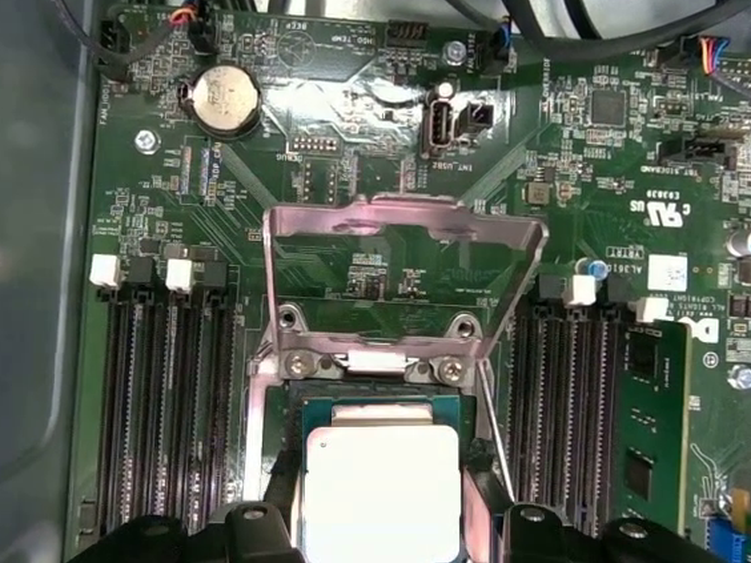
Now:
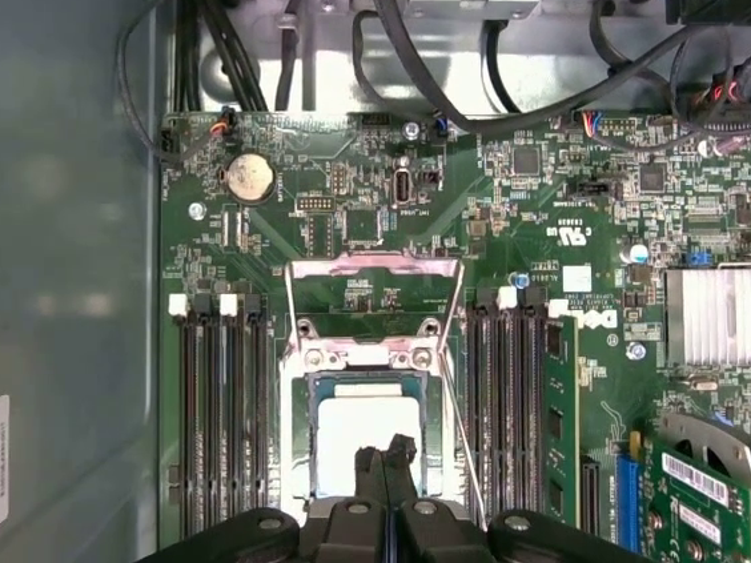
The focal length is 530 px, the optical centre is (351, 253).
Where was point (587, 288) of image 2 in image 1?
[681, 286]
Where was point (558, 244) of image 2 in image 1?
[645, 223]
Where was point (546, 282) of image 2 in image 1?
[626, 275]
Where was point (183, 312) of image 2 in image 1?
[111, 281]
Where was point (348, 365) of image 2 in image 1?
[346, 373]
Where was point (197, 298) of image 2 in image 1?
[136, 264]
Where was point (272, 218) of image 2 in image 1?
[253, 160]
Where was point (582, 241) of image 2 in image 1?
[677, 222]
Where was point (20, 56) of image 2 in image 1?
out of view
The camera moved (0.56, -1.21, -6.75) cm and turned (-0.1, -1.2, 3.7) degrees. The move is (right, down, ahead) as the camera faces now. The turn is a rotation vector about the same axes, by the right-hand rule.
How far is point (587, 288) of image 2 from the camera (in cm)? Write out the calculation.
Same point in image 1: (681, 286)
Lens distortion: small
Without the rotation = (681, 286) rotated by (0.1, 1.2, -3.7) degrees = (698, 263)
Disparity in x = 698 - 587 = 111 px
Pixels from centre = 698 - 351 = 347 px
Depth = (focal length × move right - pixels from centre × move ahead) / disparity = (530 × 0.56 - 347 × (-6.75)) / 111 = (296.8 - (-2342.25)) / 111 = 2639.05 / 111 = 23.8 cm
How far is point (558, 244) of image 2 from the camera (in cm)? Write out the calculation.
Same point in image 1: (645, 223)
Lens distortion: small
Without the rotation = (645, 223) rotated by (0.1, 1.2, -3.7) degrees = (657, 202)
Disparity in x = 657 - 558 = 99 px
Pixels from centre = 657 - 351 = 306 px
Depth = (focal length × move right - pixels from centre × move ahead) / disparity = (530 × 0.56 - 306 × (-6.75)) / 99 = (296.8 - (-2065.5)) / 99 = 2362.3 / 99 = 23.9 cm
